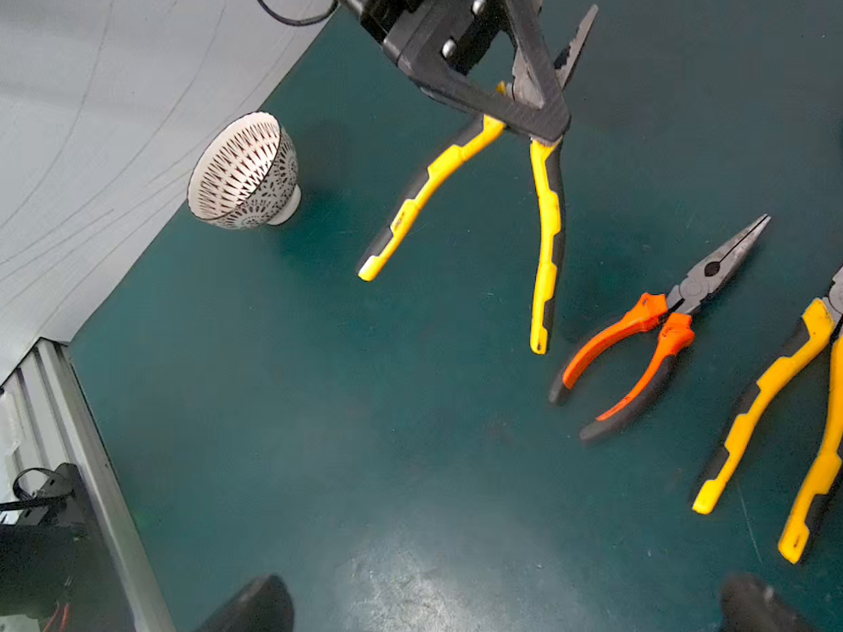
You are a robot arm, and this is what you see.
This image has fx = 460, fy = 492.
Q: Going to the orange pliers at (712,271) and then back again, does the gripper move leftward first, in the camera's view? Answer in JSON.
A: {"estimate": "no"}
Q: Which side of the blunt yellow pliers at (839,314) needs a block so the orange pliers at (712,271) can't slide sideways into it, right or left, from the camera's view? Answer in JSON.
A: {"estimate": "left"}
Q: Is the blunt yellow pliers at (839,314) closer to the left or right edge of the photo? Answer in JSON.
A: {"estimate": "right"}
